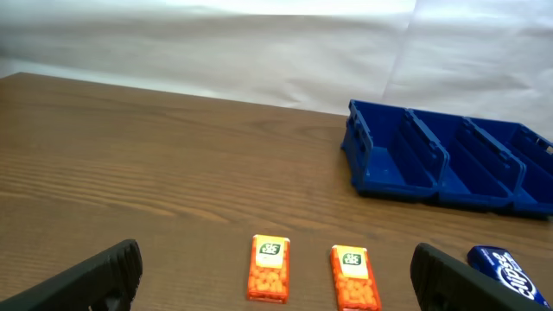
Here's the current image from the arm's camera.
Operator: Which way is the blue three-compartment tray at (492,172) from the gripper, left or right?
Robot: Right.
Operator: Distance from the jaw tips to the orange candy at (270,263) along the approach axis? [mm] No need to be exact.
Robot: About 122 mm.
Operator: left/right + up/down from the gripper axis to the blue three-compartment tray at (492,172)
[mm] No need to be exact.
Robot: Right 291 mm / down 118 mm.
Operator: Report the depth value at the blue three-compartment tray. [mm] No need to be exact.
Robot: About 385 mm.
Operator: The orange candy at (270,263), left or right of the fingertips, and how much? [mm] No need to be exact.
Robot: Left 8 mm.
